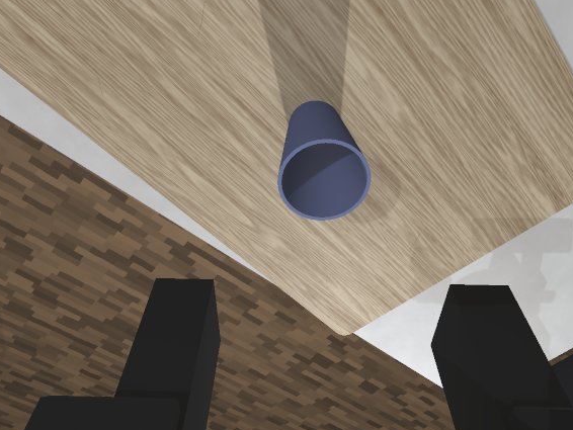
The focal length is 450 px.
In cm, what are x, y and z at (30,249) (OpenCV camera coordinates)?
(-84.0, 11.3, 147.3)

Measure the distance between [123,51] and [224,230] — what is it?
20.5 cm

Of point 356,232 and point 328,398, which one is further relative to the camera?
point 328,398

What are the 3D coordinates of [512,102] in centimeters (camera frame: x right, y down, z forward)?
(21.0, -10.4, 41.9)

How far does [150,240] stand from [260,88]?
1.15 metres

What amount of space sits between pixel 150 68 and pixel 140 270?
1239 mm

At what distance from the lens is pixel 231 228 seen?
494mm

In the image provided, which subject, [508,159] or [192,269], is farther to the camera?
[192,269]

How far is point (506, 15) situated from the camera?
0.38 meters

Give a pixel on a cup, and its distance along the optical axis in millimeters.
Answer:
(321, 167), 411 millimeters

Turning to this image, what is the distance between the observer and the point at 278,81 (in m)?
0.41

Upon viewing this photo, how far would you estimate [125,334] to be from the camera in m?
1.71

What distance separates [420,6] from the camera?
37.2cm

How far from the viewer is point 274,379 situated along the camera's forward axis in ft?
6.17

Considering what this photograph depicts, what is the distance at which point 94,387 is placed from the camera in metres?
1.89

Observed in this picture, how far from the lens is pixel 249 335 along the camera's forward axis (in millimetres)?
1723

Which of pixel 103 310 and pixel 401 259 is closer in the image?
pixel 401 259

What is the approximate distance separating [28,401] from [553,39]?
2.26 metres
